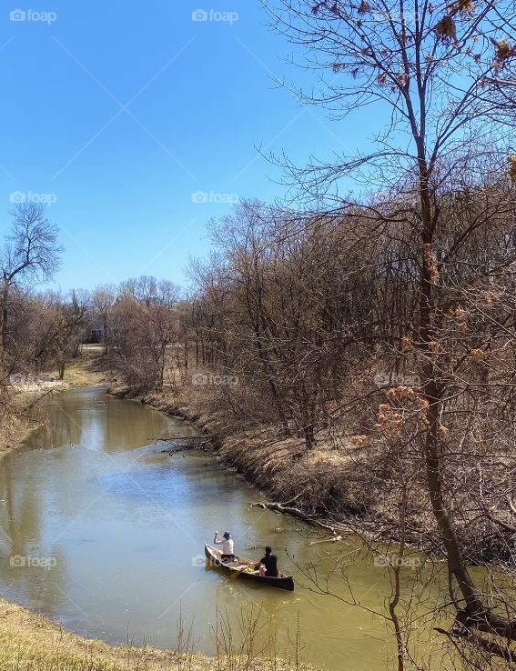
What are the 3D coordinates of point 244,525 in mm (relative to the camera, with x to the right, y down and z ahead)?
(-465, 5829, 20208)

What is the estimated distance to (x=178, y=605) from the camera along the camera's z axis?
14182 mm

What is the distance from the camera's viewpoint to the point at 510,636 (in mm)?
6812

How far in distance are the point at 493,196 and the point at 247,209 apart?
12.7 feet

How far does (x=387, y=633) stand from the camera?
1298 centimetres

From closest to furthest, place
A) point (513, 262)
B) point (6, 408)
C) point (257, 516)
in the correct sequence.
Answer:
point (513, 262)
point (6, 408)
point (257, 516)

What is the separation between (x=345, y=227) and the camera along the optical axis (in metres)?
8.70

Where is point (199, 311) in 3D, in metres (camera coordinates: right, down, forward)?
(-4.41, -1.81, 48.05)

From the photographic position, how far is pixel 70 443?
1350 inches

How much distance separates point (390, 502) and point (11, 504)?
13.9 m

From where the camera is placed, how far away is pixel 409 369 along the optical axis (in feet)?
23.6

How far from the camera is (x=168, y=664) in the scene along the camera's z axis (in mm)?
10119

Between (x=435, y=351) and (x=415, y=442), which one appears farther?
(x=415, y=442)

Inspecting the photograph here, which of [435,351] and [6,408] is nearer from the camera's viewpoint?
[435,351]

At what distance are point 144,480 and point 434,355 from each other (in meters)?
21.9

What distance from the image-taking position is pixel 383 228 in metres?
8.65

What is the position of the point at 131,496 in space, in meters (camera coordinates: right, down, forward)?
(-4.55, 5.76, 23.04)

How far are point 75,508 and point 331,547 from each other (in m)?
8.69

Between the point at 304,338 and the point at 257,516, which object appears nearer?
the point at 304,338

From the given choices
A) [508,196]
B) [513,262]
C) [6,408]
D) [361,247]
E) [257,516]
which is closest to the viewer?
[513,262]

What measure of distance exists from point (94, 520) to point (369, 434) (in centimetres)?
1492

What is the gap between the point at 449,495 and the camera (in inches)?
272

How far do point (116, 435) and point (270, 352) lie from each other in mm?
29857
